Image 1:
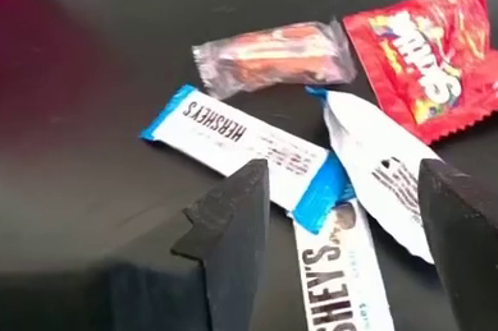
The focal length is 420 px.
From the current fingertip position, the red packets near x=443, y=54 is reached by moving 5.3 cm right, 1.1 cm up and 9.5 cm forward.
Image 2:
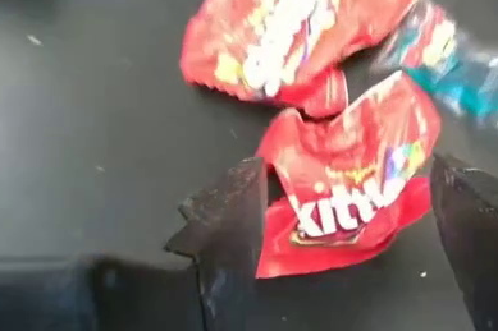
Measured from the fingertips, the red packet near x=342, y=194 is 2.4 cm away.
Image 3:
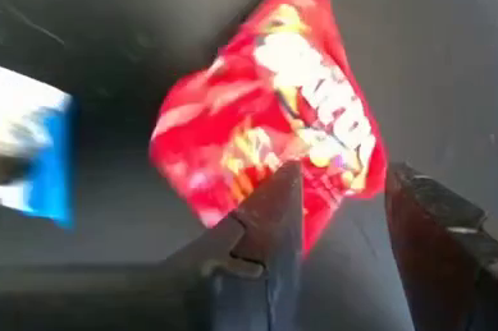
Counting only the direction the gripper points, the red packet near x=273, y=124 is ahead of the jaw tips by 0.7 cm.
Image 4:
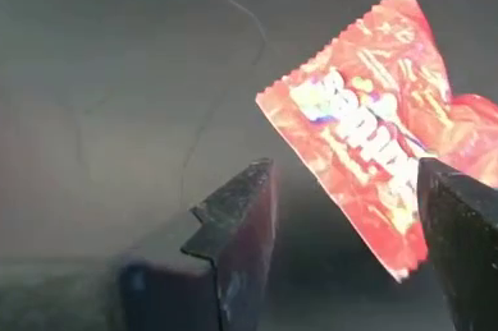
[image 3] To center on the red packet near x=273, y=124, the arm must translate left.
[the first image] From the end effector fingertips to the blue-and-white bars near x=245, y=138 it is 7.9 cm.
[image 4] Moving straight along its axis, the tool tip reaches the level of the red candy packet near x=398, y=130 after 4.7 cm.
